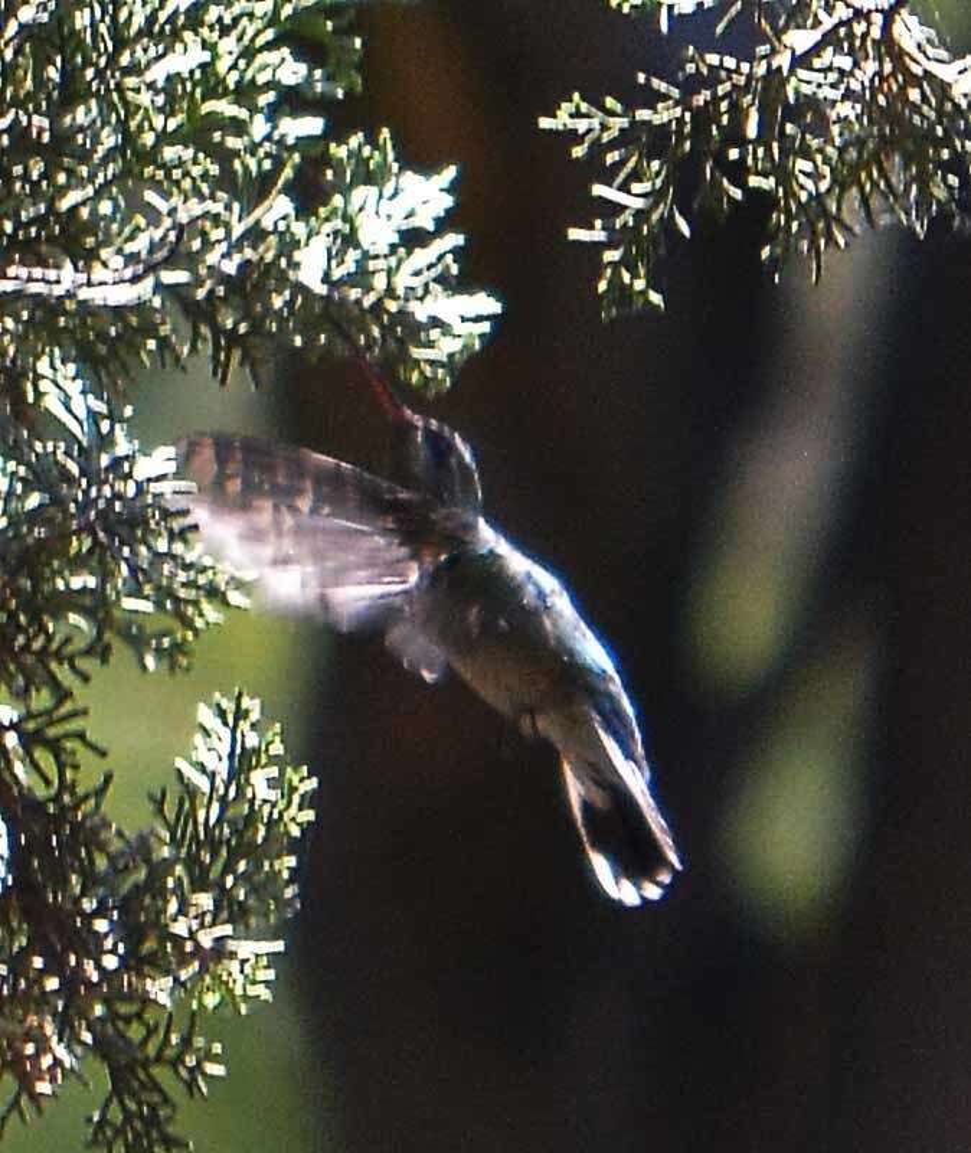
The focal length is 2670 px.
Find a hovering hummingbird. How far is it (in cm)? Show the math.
Position in the image: (440, 607)
Edges: (198, 434), (677, 858)
Size in the image = sqrt((677 - 198)^2 + (858 - 434)^2) = 640 px
Real size ≈ 9.8 cm
Distance = focal length * real size / size in the image = 2670 * 9.8 / 640 = 40.9 cm
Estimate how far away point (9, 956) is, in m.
0.40
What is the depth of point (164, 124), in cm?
38.7
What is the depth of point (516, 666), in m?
0.43
